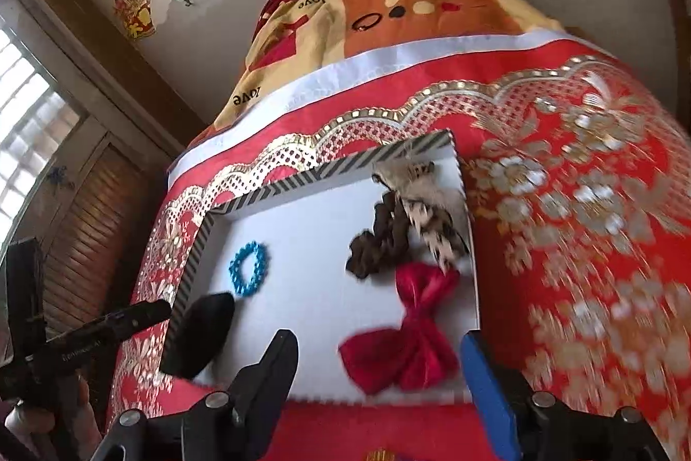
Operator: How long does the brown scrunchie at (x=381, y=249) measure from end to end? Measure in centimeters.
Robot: Maybe 6.3 cm.
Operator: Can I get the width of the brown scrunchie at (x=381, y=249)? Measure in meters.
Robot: Maybe 0.038 m.
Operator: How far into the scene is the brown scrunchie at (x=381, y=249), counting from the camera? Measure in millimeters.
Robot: Looks like 254 mm.
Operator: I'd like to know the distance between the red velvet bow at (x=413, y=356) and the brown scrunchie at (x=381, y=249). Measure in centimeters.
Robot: 9.2 cm
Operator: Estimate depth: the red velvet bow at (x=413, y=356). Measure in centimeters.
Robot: It's about 19.6 cm away.
